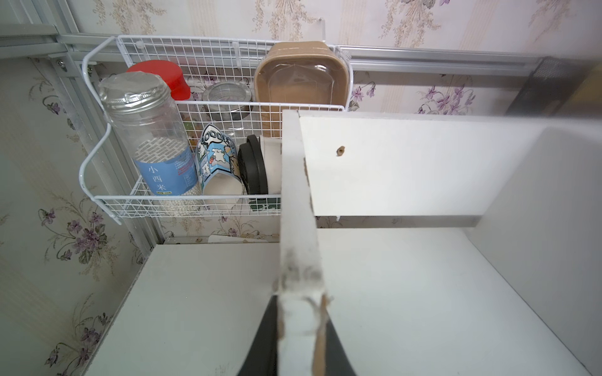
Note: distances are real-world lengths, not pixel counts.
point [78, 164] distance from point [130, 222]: 15.5 cm.
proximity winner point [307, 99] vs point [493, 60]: Point [307, 99].
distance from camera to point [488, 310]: 15.6 cm.
